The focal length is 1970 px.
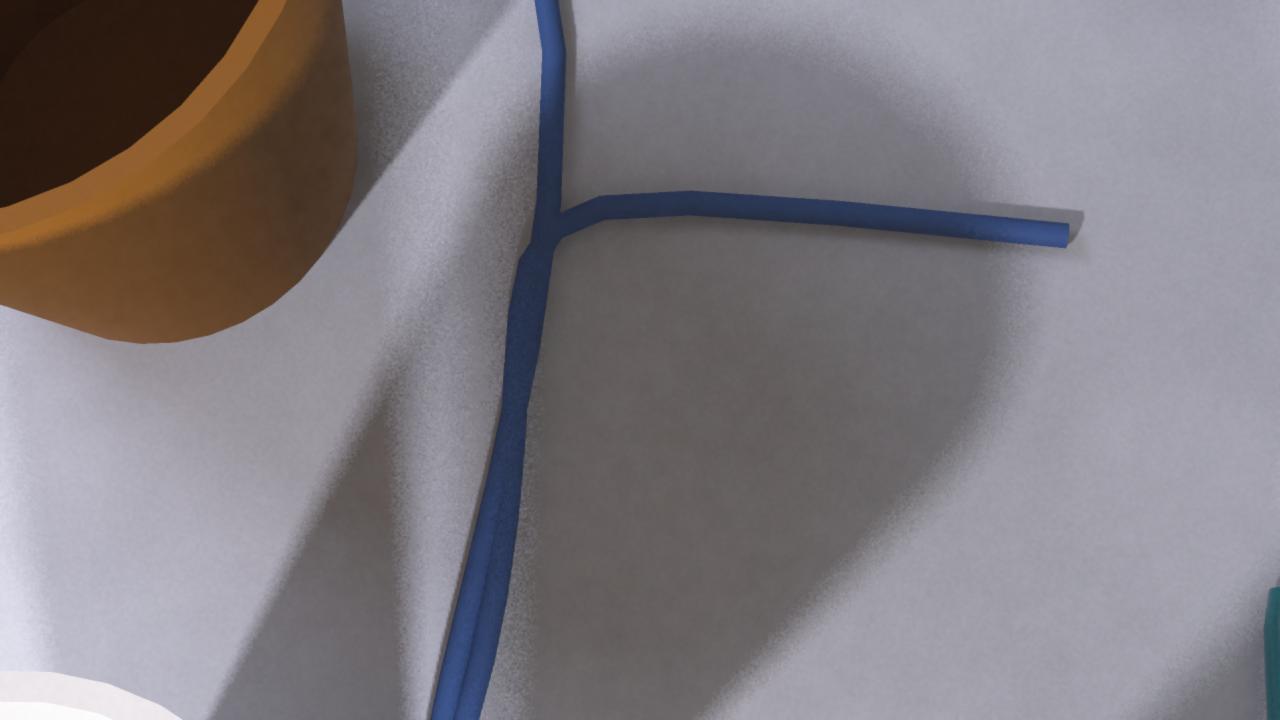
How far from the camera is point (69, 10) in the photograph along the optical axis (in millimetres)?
323

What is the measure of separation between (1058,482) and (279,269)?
0.123m

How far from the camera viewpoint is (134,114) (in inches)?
12.54

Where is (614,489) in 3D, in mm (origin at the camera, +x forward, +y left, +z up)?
(304, 4, -20)

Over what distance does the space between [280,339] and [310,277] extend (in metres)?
0.011

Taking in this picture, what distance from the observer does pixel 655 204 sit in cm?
31.1

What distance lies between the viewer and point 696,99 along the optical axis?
0.319 metres

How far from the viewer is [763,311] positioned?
0.310 meters

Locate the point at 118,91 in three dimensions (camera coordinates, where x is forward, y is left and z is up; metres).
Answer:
(0.319, 0.084, 0.043)

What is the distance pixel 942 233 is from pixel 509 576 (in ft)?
0.281

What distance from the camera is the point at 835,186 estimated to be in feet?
1.030

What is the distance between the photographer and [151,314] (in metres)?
0.284

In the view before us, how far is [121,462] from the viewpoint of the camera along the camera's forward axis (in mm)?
309

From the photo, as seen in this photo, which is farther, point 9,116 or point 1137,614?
point 9,116

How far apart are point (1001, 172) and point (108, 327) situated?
0.459 feet

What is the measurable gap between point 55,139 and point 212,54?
2.9 centimetres

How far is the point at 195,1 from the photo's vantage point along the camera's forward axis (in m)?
0.323

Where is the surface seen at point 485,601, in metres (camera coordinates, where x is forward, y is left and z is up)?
(0.297, 0.023, -0.036)
